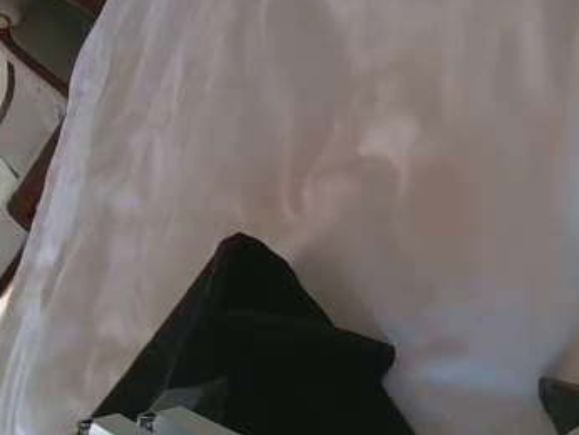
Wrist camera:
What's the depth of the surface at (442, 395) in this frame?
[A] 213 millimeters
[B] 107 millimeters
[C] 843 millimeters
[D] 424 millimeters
A
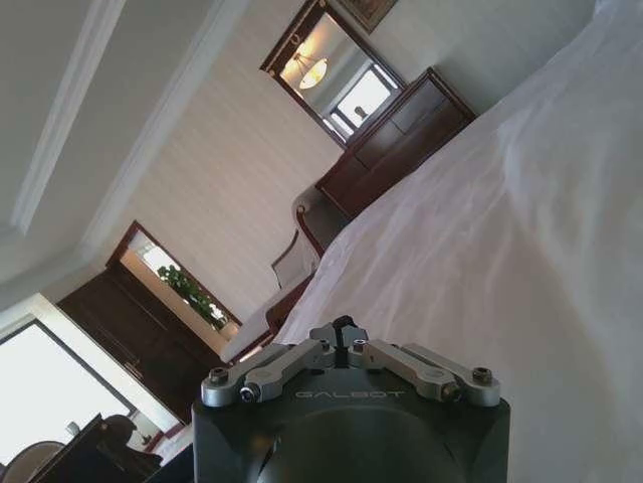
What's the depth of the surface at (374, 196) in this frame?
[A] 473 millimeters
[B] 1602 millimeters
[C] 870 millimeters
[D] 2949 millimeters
D
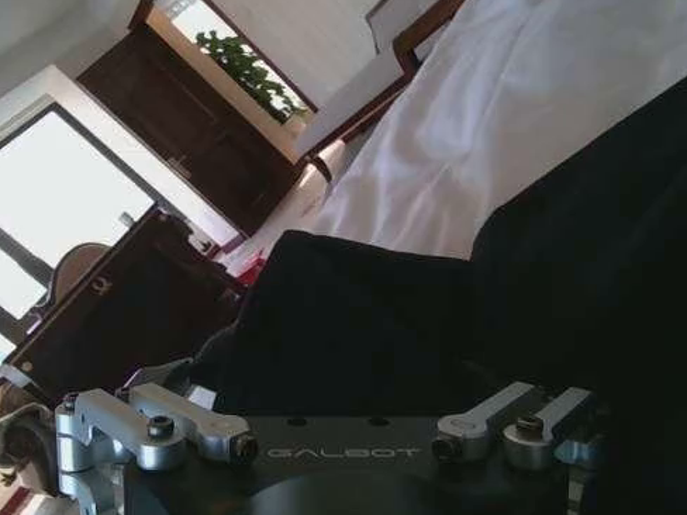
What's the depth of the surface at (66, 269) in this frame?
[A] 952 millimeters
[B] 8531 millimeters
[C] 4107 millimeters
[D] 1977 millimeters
C
